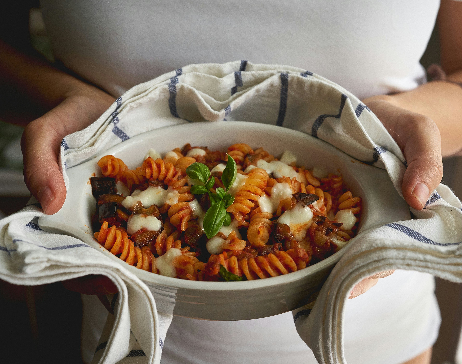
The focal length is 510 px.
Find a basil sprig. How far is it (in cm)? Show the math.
Pixel: (216, 198)
Opposite edges: (204, 164), (217, 232)
Apparent span = √((217 − 204)² + (232 − 164)²) = 69 px
Actual span ≈ 5.3 cm
Depth = focal length × actual span ÷ apparent span = 510 × 5.3 ÷ 69 = 39.2 cm
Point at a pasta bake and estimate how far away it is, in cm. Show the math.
Pixel: (222, 213)
Opposite edges: (98, 210), (358, 217)
Apparent span = √((358 − 98)² + (217 − 210)²) = 260 px
Actual span ≈ 20.3 cm
Depth = focal length × actual span ÷ apparent span = 510 × 20.3 ÷ 260 = 39.8 cm
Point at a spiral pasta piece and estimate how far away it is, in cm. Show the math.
Pixel: (269, 265)
Opposite edges: (240, 269), (305, 253)
Apparent span = √((305 − 240)² + (269 − 253)²) = 67 px
Actual span ≈ 4.6 cm
Depth = focal length × actual span ÷ apparent span = 510 × 4.6 ÷ 67 = 35.0 cm
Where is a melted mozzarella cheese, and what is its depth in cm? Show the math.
Pixel: (151, 197)
Opposite edges: (122, 201), (179, 195)
Apparent span = √((179 − 122)² + (201 − 195)²) = 57 px
Actual span ≈ 4.6 cm
Depth = focal length × actual span ÷ apparent span = 510 × 4.6 ÷ 57 = 41.2 cm
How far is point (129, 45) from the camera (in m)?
0.491
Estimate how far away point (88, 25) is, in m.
0.489
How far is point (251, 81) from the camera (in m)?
0.461
